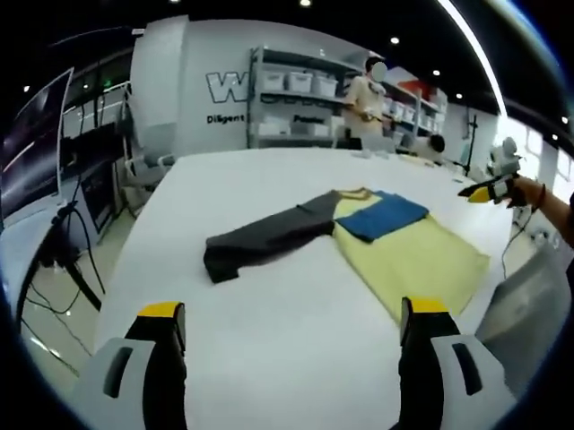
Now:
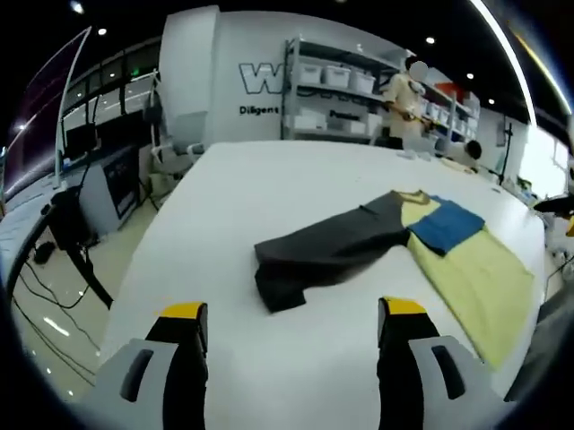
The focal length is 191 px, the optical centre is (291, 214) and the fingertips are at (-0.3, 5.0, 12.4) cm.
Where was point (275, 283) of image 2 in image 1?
[217, 265]
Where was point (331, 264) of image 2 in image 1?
[260, 250]
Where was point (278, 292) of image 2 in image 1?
[218, 271]
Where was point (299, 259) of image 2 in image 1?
[234, 246]
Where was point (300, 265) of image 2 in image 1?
[237, 251]
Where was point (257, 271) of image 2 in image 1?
[204, 257]
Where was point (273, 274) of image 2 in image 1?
[216, 258]
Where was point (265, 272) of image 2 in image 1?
[210, 257]
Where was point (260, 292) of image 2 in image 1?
[208, 272]
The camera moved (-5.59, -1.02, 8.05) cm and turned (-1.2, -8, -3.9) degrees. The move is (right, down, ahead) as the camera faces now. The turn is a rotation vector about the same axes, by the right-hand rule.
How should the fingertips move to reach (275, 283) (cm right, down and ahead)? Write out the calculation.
Same point in image 1: (217, 265)
Lens distortion: too large to triangulate
Depth ≈ 17.2 cm
Right of the camera ≈ -1.5 cm
Down from the camera ≈ 6.6 cm
Offset = (right, down, depth) - fingertips = (-1.5, 6.6, 17.2) - (-0.3, 5.0, 12.4) = (-1.2, 1.6, 4.8) cm
Between the fingers? no
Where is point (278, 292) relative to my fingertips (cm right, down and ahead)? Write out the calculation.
Same point in image 1: (218, 271)
Lens distortion: too large to triangulate
Depth ≈ 16.7 cm
Right of the camera ≈ -1.2 cm
Down from the camera ≈ 7.3 cm
Offset = (right, down, depth) - fingertips = (-1.2, 7.3, 16.7) - (-0.3, 5.0, 12.4) = (-0.9, 2.3, 4.3) cm
Between the fingers? no
